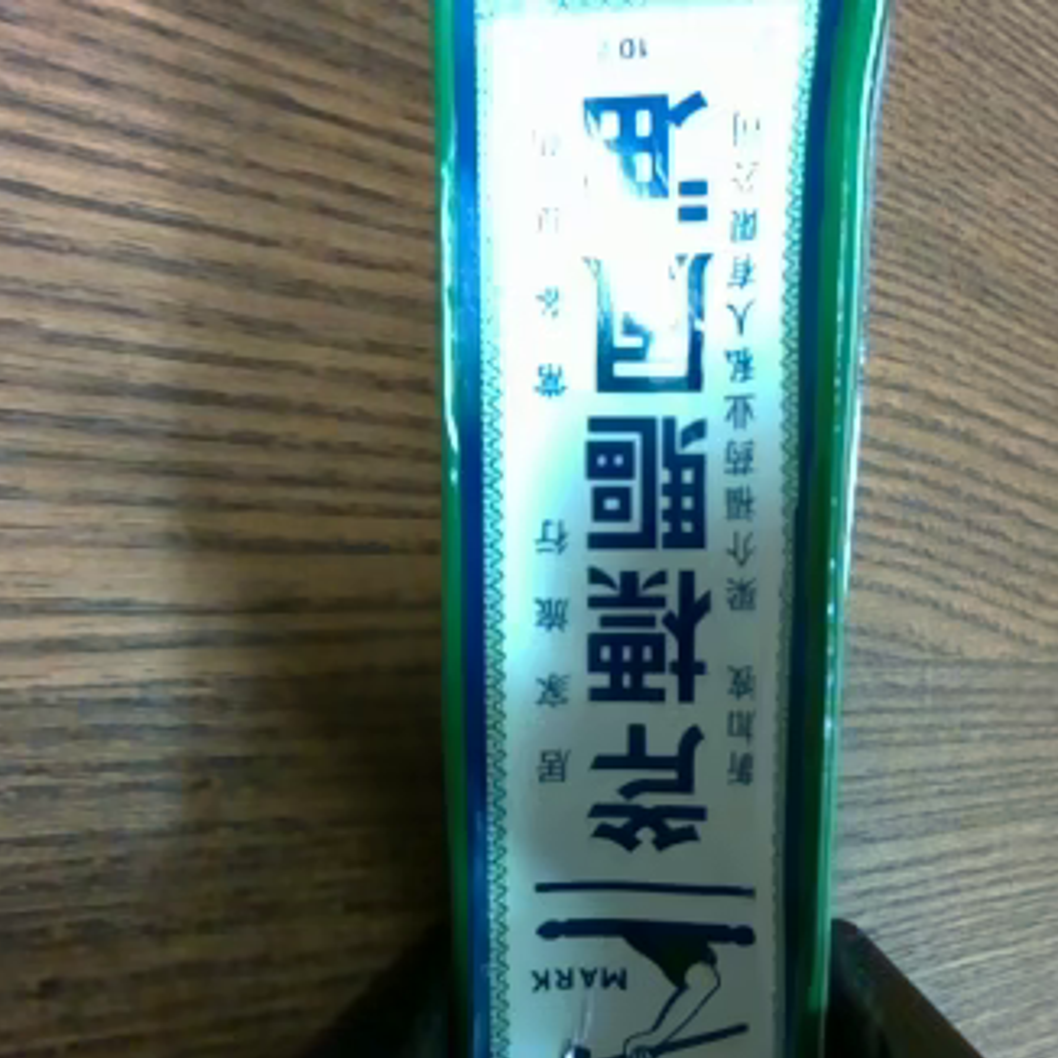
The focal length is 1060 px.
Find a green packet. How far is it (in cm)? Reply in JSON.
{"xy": [660, 124], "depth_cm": 7.1}
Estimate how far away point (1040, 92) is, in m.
0.150
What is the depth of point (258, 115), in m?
0.084
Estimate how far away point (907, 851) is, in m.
0.138
